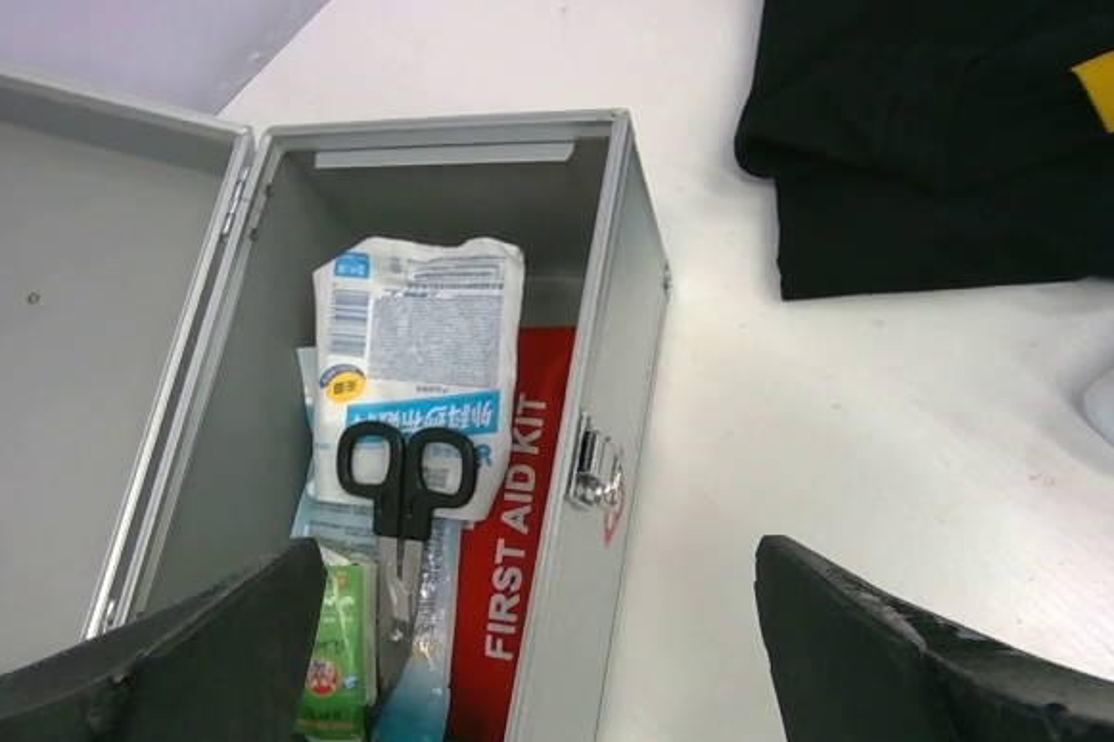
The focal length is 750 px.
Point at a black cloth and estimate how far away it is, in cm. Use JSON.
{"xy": [938, 152], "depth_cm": 31.7}
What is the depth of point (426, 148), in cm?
29.2
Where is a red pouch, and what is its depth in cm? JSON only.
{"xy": [503, 543], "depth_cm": 31.7}
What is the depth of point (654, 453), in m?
0.349
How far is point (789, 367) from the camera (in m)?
0.342
